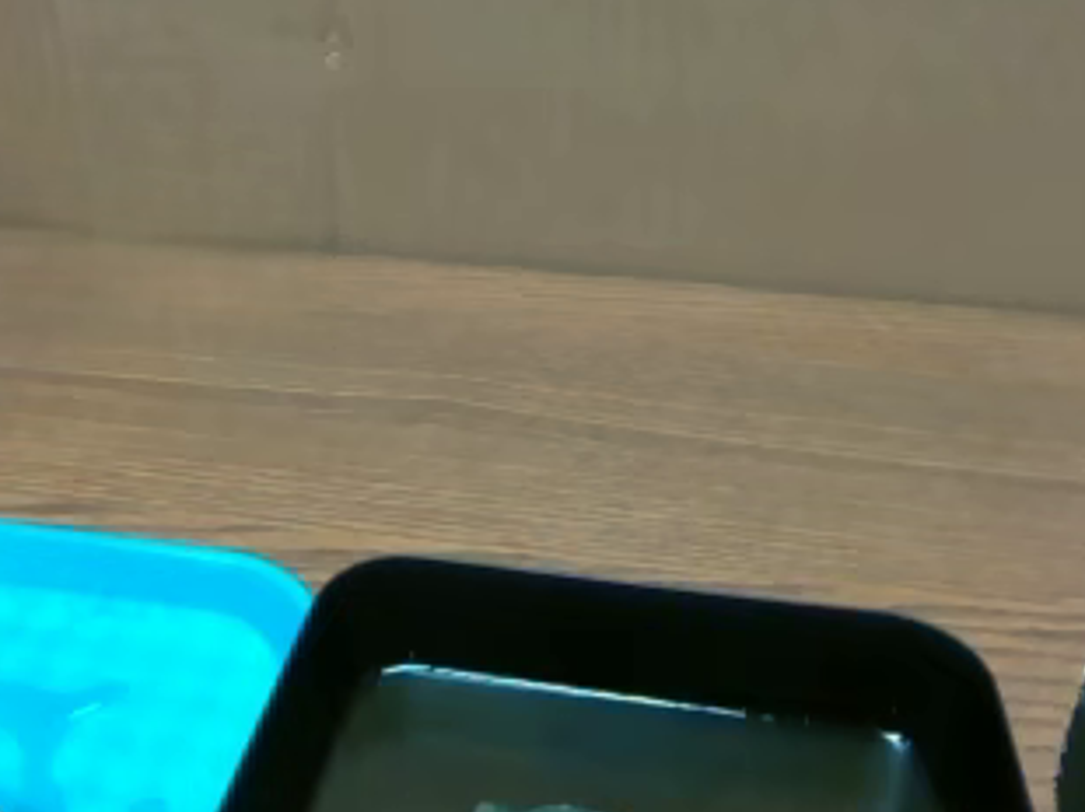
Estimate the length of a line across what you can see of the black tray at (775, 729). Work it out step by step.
Actual size ≈ 19.0 cm
Edge pixels: (250, 749), (1013, 749)
Size in the image = 1013 - 250 = 763 px
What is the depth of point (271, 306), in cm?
59.2
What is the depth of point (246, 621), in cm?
36.7
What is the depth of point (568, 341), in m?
0.566
